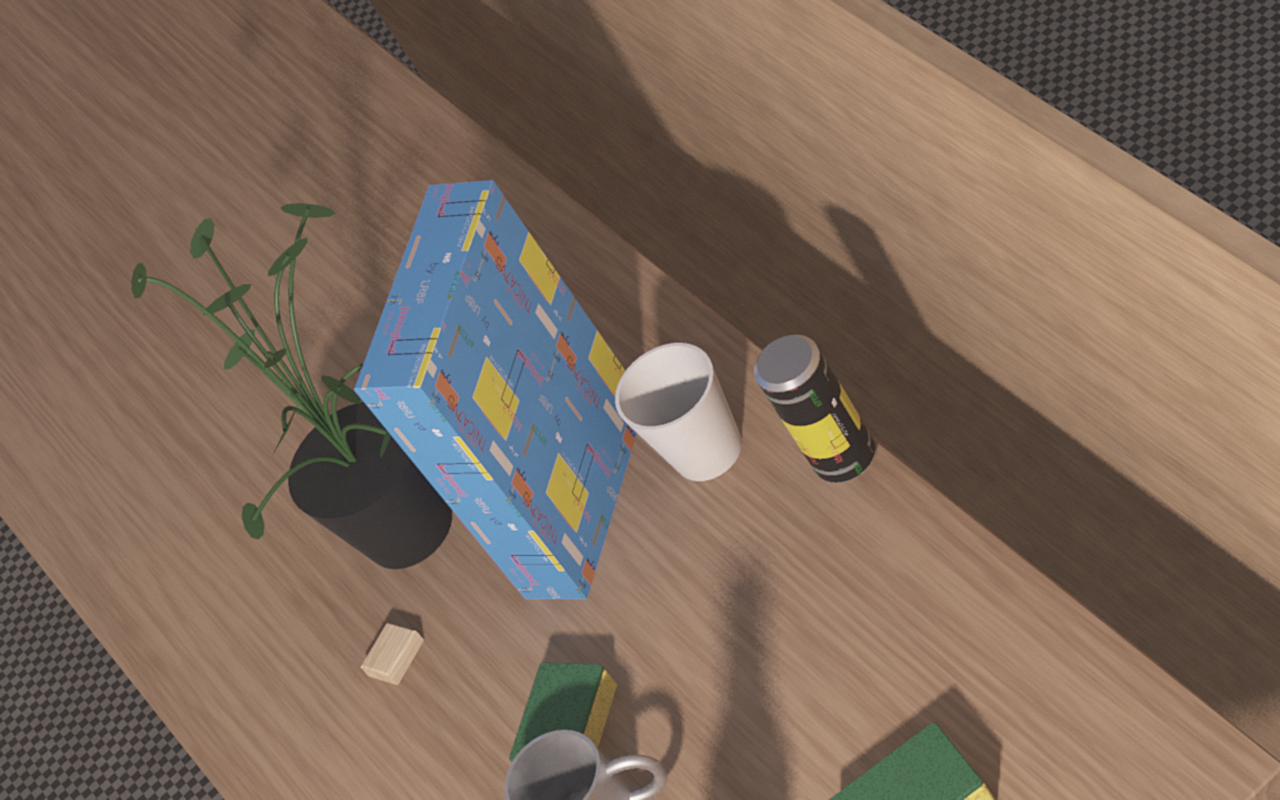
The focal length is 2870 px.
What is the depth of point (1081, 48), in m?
3.505
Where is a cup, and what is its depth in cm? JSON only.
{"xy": [680, 410], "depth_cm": 233.9}
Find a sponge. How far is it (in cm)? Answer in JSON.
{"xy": [566, 702], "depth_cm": 220.3}
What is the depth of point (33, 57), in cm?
305.7
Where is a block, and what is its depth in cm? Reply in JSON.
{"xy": [392, 653], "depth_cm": 232.4}
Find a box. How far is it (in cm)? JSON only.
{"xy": [501, 391], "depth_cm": 218.8}
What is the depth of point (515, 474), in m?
2.202
